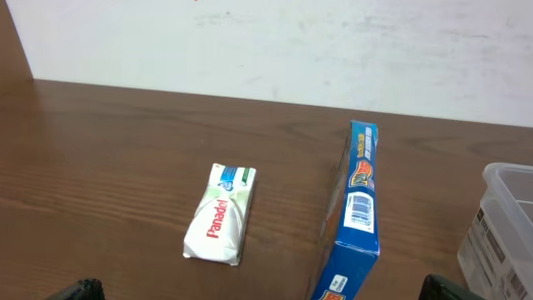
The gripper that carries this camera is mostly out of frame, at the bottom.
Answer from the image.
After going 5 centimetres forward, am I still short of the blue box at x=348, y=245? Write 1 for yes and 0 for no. 1
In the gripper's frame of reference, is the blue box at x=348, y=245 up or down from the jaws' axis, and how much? down 4.8 centimetres
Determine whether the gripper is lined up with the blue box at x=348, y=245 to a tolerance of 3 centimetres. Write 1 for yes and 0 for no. 0
